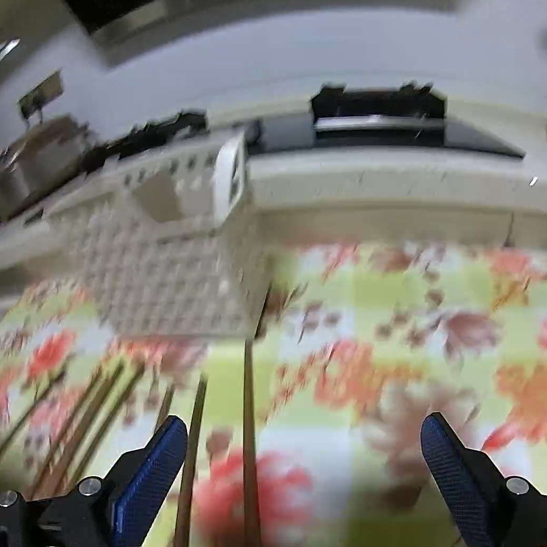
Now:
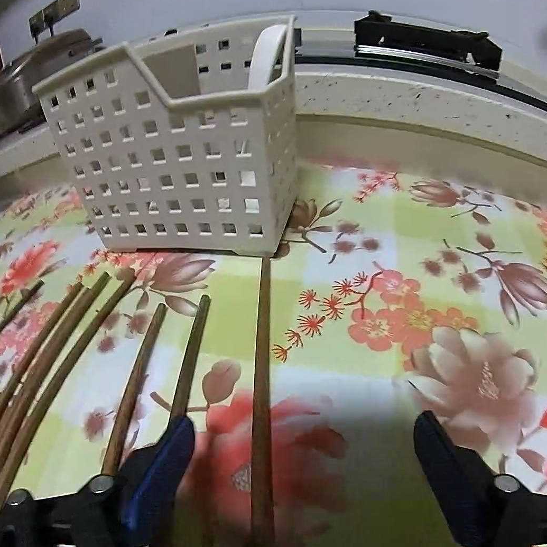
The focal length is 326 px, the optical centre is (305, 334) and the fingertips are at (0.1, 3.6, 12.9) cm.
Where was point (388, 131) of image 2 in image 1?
[344, 209]
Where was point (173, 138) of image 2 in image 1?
[162, 254]
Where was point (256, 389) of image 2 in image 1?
[245, 445]
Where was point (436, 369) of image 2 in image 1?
[385, 417]
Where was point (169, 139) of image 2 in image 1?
[159, 256]
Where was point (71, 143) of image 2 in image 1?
[81, 259]
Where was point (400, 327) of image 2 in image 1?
[356, 386]
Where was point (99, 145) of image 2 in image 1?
[104, 259]
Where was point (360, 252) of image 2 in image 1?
[323, 328]
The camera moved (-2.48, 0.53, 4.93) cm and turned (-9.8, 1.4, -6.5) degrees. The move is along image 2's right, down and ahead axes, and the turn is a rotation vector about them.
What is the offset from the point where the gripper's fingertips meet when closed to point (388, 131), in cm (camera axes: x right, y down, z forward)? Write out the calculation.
In image 1: (344, 209)
Lens distortion: too large to triangulate
Depth ≈ 24.2 cm
Right of the camera ≈ 7.4 cm
Down from the camera ≈ -18.0 cm
From the fingertips = (right, down, depth) - fingertips = (7.4, -18.0, 24.2) - (0.1, 3.6, 12.9) = (7.3, -21.6, 11.3) cm
Would the fingertips close on that exact spot? no
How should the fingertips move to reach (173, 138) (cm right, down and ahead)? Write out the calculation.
In image 1: (162, 254)
Lens distortion: too large to triangulate
Depth ≈ 13.6 cm
Right of the camera ≈ -6.8 cm
Down from the camera ≈ -10.2 cm
From the fingertips = (right, down, depth) - fingertips = (-6.8, -10.2, 13.6) - (0.1, 3.6, 12.9) = (-6.9, -13.8, 0.7) cm
Would the fingertips close on that exact spot? no
